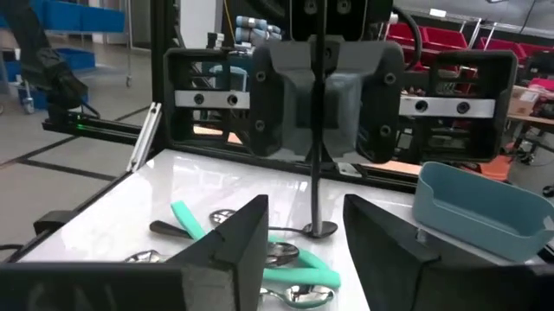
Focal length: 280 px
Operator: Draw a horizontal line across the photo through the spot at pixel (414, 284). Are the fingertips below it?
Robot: no
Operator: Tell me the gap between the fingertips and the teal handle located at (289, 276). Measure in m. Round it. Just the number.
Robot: 0.24
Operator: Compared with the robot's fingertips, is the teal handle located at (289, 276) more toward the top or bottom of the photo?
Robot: bottom
